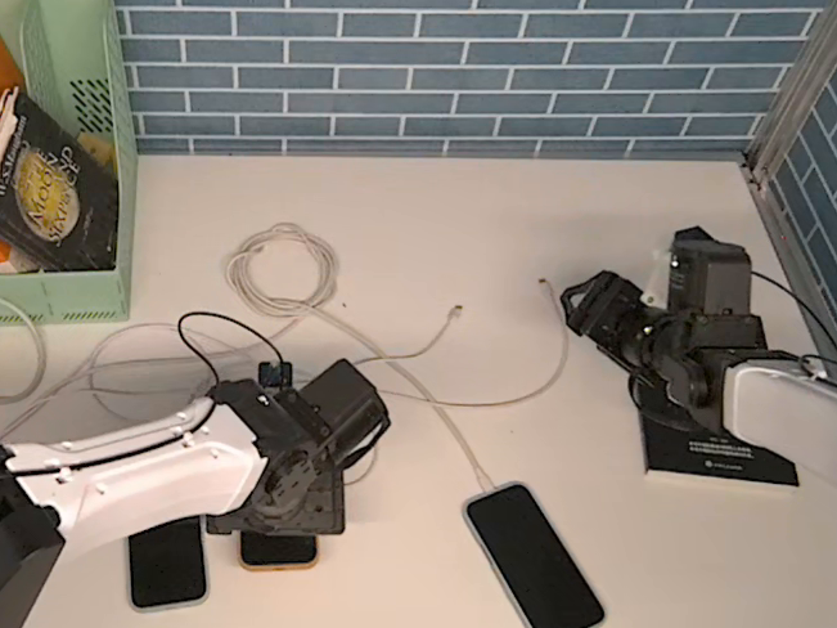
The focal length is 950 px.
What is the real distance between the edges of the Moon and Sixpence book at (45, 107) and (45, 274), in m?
0.18
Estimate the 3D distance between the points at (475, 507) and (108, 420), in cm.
38.5
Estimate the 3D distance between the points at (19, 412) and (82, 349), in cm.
9.7
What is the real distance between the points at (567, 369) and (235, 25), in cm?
54.5
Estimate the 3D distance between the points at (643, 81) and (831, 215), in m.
0.27
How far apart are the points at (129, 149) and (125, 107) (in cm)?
7.8
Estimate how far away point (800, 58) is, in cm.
115.3
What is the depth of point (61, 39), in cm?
106.6
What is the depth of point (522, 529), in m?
0.91
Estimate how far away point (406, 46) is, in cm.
113.6
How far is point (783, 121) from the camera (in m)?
1.21
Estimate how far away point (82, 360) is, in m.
1.03
